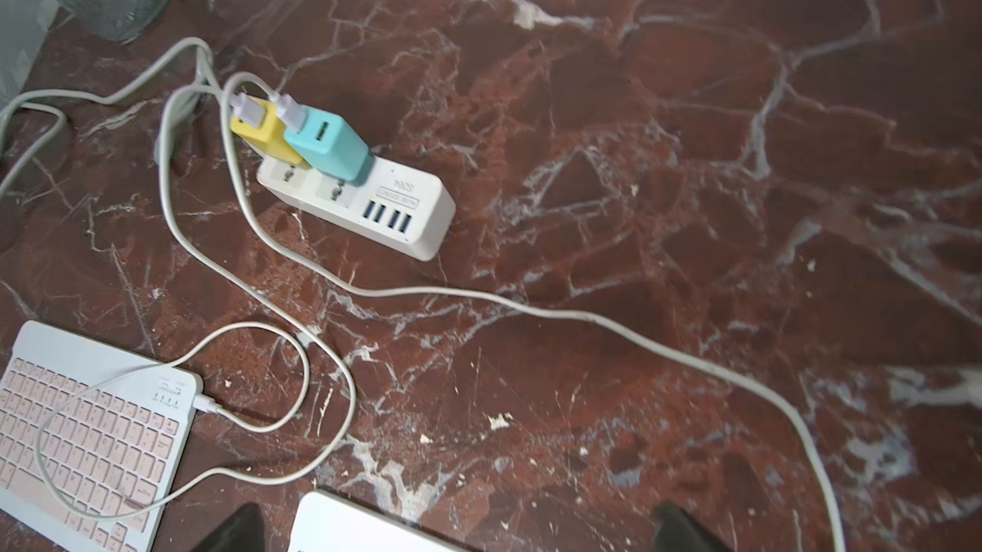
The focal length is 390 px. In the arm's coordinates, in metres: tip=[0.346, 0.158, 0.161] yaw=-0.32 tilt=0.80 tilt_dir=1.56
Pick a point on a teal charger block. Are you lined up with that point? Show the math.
Teal charger block: pixel (328, 143)
Spot straight below the gripper: (533, 463)
Gap right in the image ≈ -0.108 m
Gap up in the image ≈ 0.174 m
Image right, in the arm's axes = (cos(yaw), sin(yaw)) = (cos(-0.32), sin(-0.32)) = (0.949, -0.315)
Image up, in the arm's axes = (-sin(yaw), cos(yaw)) = (0.315, 0.949)
Move = gap right · image right + gap up · image up = -0.108 · (0.949, -0.315) + 0.174 · (0.315, 0.949) = (-0.048, 0.199) m
New position = tip + move = (0.346, 0.158) + (-0.048, 0.199) = (0.298, 0.357) m
Length of the move = √((-0.048)² + 0.199²) = 0.205 m
Lined up (within 0.02 m)? 0.205 ≥ 0.02, so no
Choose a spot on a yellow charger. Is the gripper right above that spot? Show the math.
Yellow charger: pixel (254, 122)
Spot straight below the gripper: (533, 463)
Gap right in the image ≈ -0.161 m
Gap up in the image ≈ 0.195 m
Image right, in the arm's axes = (cos(yaw), sin(yaw)) = (cos(-0.32), sin(-0.32)) = (0.949, -0.315)
Image up, in the arm's axes = (-sin(yaw), cos(yaw)) = (0.315, 0.949)
Move = gap right · image right + gap up · image up = -0.161 · (0.949, -0.315) + 0.195 · (0.315, 0.949) = (-0.091, 0.236) m
New position = tip + move = (0.346, 0.158) + (-0.091, 0.236) = (0.255, 0.394) m
Length of the move = √((-0.091)² + 0.236²) = 0.253 m
Lined up (within 0.02 m)? 0.253 ≥ 0.02, so no
